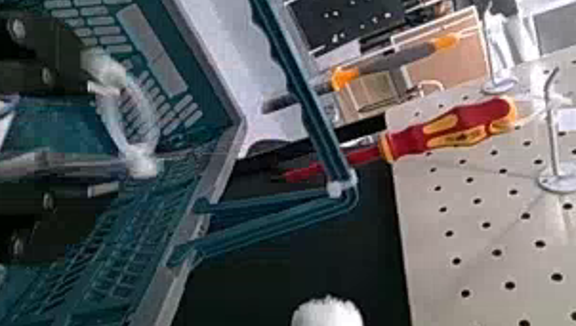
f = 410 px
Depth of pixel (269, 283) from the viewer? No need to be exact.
about 40 centimetres
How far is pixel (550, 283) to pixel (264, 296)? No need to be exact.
about 23 centimetres
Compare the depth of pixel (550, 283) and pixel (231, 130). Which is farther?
pixel (231, 130)
